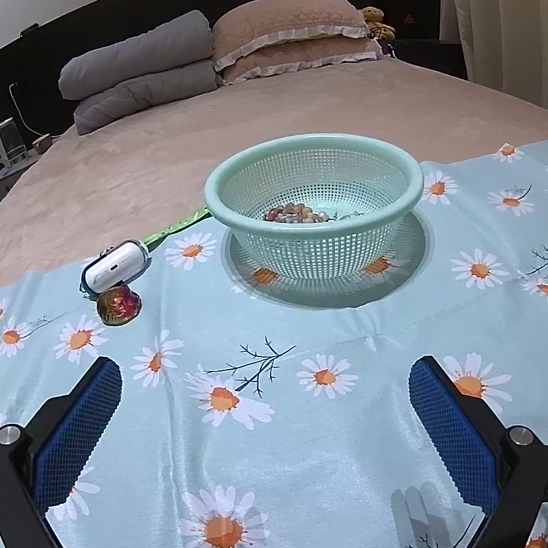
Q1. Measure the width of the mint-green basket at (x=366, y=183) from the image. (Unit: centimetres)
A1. roughly 17.3 centimetres

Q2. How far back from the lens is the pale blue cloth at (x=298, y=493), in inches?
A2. 7.1 inches, roughly.

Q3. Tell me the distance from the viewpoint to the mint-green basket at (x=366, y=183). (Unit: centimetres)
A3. I'd estimate 40.5 centimetres.

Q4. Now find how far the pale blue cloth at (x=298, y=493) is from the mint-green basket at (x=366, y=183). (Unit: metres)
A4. Approximately 0.335 metres.

